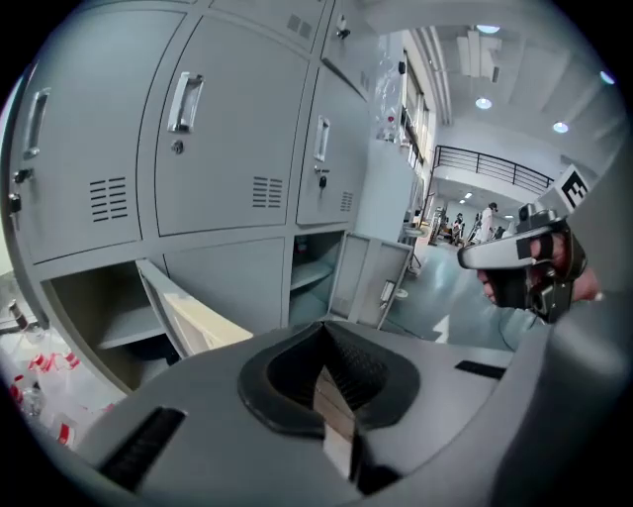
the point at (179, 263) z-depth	21.7 cm.
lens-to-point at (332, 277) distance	67.4 cm.
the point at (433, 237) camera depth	330.4 cm.
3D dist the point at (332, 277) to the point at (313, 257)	16.4 cm.
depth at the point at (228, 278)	30.1 cm.
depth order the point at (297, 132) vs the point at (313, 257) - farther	The point at (313, 257).
